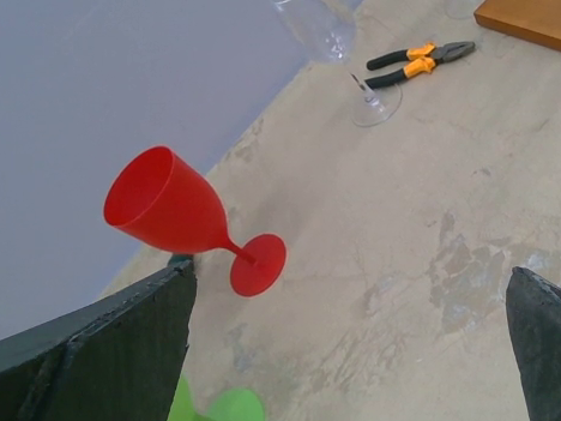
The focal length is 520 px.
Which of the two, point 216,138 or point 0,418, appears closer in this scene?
point 0,418

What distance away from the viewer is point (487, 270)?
1.347 feet

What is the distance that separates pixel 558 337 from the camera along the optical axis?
100 mm

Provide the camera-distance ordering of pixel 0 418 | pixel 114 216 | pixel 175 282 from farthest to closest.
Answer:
pixel 114 216 → pixel 175 282 → pixel 0 418

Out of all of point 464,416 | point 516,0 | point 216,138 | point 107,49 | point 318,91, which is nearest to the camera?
point 464,416

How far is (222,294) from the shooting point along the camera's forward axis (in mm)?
591

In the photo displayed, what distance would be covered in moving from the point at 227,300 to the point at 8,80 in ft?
1.06

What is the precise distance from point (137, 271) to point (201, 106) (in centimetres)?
23.2

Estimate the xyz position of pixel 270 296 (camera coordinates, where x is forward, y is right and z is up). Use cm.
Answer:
(54.5, -0.8, -8.9)

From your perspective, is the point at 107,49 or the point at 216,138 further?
the point at 216,138

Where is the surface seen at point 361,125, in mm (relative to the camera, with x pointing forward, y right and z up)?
(603, 96, 101)

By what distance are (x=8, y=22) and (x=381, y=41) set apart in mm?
418

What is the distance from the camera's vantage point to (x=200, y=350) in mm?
563

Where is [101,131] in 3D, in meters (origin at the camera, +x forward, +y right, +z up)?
(0.664, -0.210, 0.096)

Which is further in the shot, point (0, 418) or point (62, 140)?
point (62, 140)

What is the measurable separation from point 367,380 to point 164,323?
0.33 m

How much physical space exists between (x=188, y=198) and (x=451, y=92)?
300 millimetres

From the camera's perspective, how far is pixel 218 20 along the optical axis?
672mm

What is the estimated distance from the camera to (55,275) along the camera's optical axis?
0.71 meters

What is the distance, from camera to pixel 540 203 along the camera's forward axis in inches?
16.21

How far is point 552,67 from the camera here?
477mm

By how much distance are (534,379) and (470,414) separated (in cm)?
27.9

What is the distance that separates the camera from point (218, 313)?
57.6 centimetres
